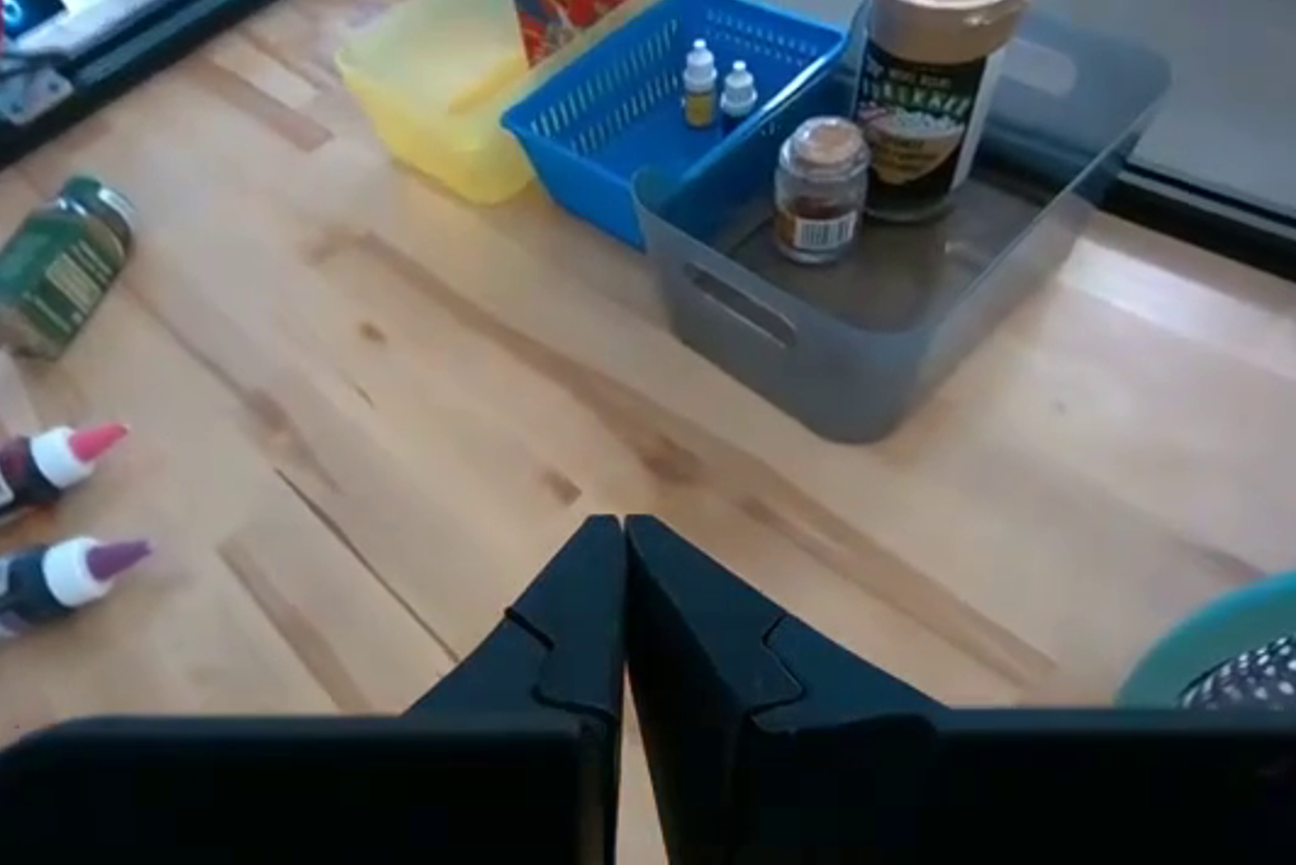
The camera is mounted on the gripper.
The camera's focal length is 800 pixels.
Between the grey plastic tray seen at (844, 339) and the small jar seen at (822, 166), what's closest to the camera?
The grey plastic tray, I think.
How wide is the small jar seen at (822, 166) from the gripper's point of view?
The small jar seen at (822, 166): about 3.9 cm.
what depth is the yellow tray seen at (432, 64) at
Depth: 50.0 cm.
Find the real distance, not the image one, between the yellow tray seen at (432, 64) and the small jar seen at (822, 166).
About 27.4 cm, straight-line.
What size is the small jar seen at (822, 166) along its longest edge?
Somewhere around 6.5 cm.
